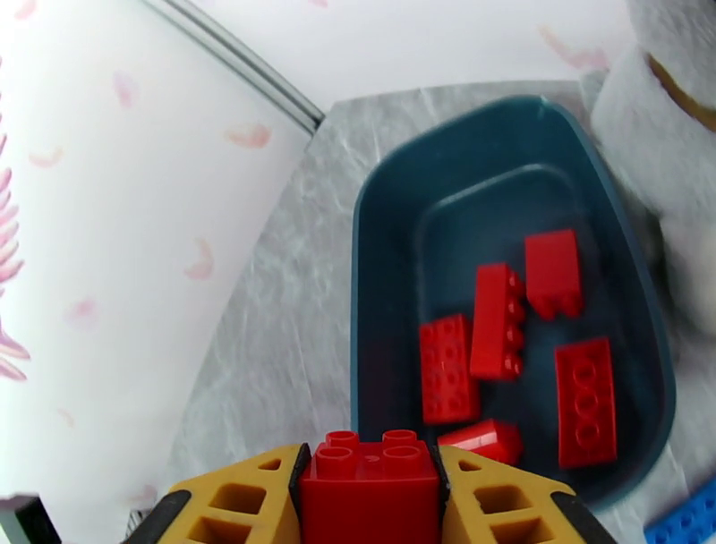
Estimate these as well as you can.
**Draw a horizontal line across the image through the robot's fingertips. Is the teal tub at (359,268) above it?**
Yes.

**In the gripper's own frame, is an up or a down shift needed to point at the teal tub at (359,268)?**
Move down.

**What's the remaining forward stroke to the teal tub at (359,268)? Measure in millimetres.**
159 mm ahead.

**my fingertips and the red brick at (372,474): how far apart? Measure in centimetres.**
1.3 cm.

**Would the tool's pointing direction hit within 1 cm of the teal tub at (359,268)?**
No

